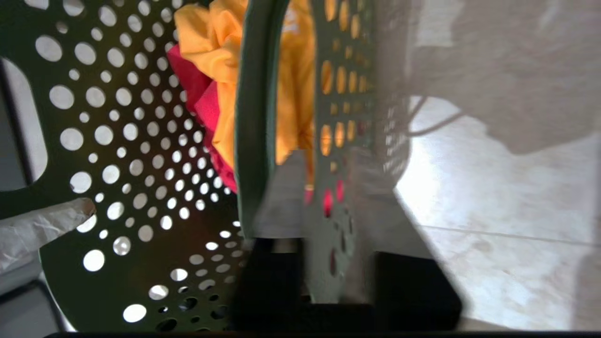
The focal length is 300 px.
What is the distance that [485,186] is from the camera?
1.342 feet

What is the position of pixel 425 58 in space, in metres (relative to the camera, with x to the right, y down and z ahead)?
(0.163, -0.148, 0.401)

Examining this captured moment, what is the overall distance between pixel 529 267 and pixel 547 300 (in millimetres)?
52

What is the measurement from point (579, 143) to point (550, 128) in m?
0.035

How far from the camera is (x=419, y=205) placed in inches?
17.58

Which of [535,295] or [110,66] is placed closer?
[110,66]

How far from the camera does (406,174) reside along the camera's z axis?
444 mm

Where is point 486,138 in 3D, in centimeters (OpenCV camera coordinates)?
(24.2, -4.1, 39.6)

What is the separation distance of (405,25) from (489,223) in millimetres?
293

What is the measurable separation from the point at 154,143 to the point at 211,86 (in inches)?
3.80

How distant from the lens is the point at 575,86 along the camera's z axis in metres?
0.352

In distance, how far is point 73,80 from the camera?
10.60 inches

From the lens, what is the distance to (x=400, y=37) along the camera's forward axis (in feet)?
1.333

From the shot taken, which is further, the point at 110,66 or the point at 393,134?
the point at 393,134

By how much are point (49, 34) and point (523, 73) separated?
49.4 centimetres

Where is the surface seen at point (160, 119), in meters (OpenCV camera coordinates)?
(-0.172, -0.061, 0.368)

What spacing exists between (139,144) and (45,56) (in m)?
0.112

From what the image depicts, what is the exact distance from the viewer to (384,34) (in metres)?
0.412

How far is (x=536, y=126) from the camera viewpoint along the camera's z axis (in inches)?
14.72

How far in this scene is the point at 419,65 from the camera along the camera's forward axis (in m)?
0.406
